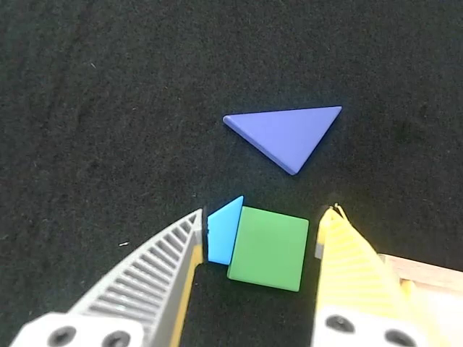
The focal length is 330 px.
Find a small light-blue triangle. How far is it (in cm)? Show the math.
Location: (223, 230)
Opposite edges: (214, 262), (226, 204)
Size in pixels = sqrt((226 - 214)^2 + (262 - 204)^2) = 59 px
Physical size ≈ 2.8 cm
Depth = focal length * physical size / size in pixels = 330 * 2.8 / 59 = 15.7 cm
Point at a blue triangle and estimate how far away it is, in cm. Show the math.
Location: (286, 134)
Opposite edges: (282, 111), (287, 172)
Size in pixels = sqrt((287 - 282)^2 + (172 - 111)^2) = 61 px
Physical size ≈ 3.2 cm
Depth = focal length * physical size / size in pixels = 330 * 3.2 / 61 = 17.3 cm
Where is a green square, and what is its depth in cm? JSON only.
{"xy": [269, 247], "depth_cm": 15.7}
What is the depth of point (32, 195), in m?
0.154
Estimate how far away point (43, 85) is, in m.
0.163
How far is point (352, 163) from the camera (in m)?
0.181
